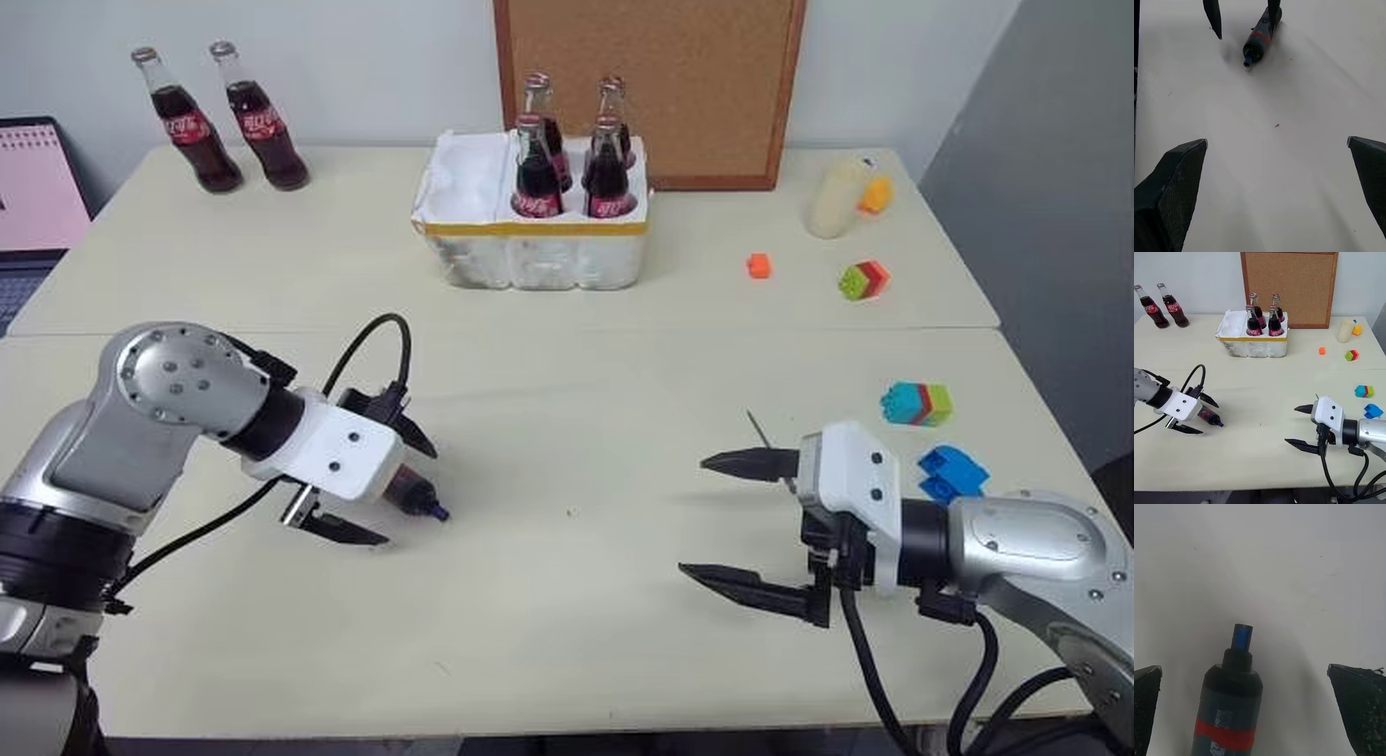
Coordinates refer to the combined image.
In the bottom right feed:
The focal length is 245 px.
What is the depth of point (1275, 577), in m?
0.141
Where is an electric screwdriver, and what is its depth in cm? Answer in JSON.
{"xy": [1225, 736], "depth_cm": 12.0}
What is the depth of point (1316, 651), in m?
0.138
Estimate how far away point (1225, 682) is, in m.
0.121
